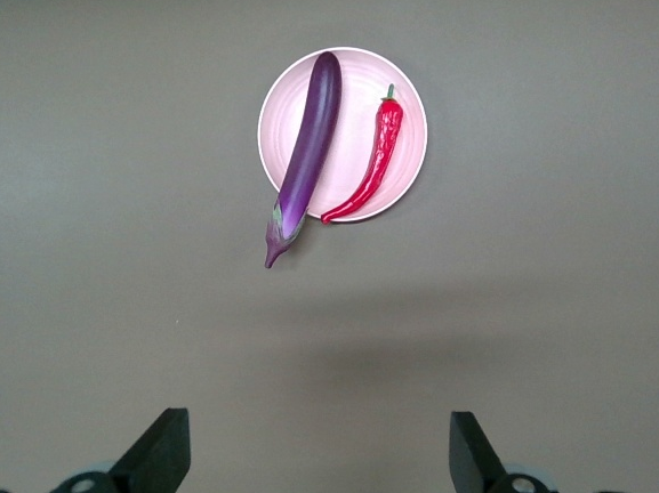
Input: On which side, left or right, of the fingers is the red chili pepper? Tell me briefly.
Output: From what I can see, right.
Input: to reach the pink plate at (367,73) the gripper should move how much each direction in its frame
In cm, please. Reply in plain English.
Output: 3.0 cm to the right, 24.0 cm up and 37.6 cm forward, relative to the hand.
Input: Quick check: fingertips to the red chili pepper, along the approach axis, how far? In cm, please. Tell me briefly.
Output: 35.2 cm more.
Input: In gripper-forward terms, how far away is the eggplant from the tips? In cm, please. Answer in a sentence.
Output: It's 34.6 cm.
Input: how much left or right till im lined up with the eggplant
In cm, please. Tell me briefly.
Output: Around 2.7 cm to the left.
